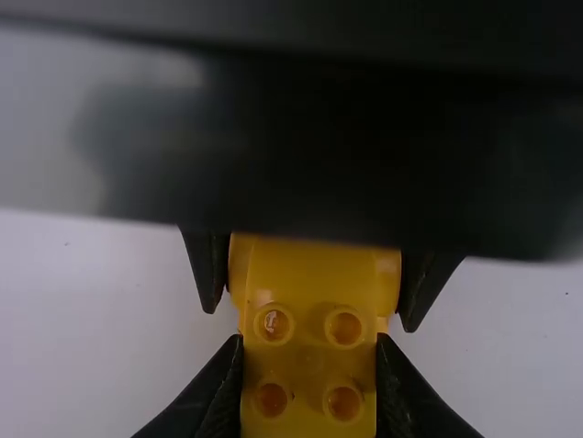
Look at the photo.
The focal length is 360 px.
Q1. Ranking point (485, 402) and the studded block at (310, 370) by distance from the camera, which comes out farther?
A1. point (485, 402)

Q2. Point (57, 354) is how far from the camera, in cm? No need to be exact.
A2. 14 centimetres

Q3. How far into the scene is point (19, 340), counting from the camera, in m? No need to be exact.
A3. 0.15 metres

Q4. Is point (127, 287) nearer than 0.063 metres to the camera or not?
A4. nope

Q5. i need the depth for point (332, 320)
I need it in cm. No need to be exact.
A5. 8 centimetres

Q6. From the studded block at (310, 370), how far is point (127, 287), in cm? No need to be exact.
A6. 10 centimetres

